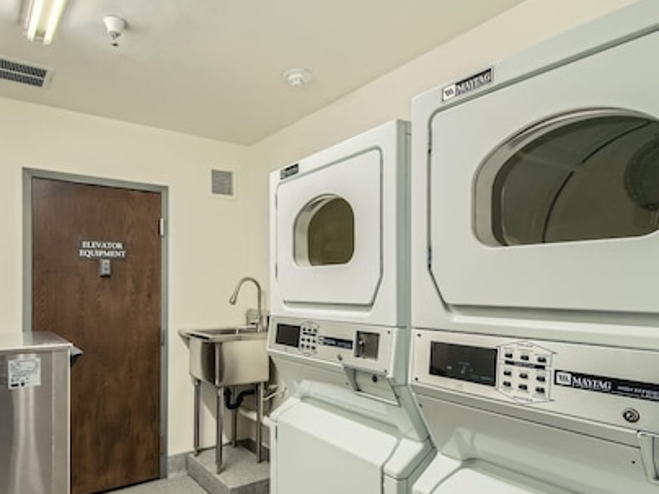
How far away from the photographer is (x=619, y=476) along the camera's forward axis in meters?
0.91

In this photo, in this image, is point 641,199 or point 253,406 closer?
point 641,199

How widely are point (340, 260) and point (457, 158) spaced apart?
65 cm

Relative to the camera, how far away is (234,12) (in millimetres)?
1966

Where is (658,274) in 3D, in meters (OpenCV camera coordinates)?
(0.56, 0.05, 0.87)

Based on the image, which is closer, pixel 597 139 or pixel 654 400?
pixel 654 400

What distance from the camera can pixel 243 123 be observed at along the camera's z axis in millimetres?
3229

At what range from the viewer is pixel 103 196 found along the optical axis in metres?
2.95

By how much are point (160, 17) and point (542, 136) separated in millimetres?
1640

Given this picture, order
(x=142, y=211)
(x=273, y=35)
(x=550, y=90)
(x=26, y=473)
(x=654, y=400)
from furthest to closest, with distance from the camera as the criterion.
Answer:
1. (x=142, y=211)
2. (x=273, y=35)
3. (x=26, y=473)
4. (x=550, y=90)
5. (x=654, y=400)

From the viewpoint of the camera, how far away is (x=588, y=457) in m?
0.95

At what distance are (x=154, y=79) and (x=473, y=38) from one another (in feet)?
5.38

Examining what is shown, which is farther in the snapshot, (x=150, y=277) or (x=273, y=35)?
(x=150, y=277)

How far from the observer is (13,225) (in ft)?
8.46

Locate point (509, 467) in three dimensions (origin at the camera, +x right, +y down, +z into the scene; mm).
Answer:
(420, 529, 1100)

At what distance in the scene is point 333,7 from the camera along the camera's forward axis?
1.99 m

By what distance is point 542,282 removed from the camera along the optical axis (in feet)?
3.33

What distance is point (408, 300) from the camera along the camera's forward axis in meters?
1.37

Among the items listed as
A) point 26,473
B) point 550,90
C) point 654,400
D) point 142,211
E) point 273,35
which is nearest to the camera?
point 654,400

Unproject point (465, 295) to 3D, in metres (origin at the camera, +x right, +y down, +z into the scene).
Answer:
(0.32, 0.12, 1.14)

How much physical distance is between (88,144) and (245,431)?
2425 mm

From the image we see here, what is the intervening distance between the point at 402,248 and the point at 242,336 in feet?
6.28

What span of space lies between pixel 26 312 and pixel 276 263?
185 centimetres
